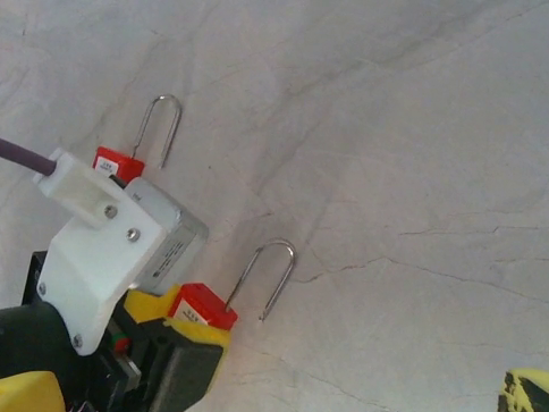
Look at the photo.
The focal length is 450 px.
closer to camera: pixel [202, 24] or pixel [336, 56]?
pixel [336, 56]
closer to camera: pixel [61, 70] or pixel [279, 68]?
pixel [279, 68]
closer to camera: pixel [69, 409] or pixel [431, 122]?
pixel [69, 409]
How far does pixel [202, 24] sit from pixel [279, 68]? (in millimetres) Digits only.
89
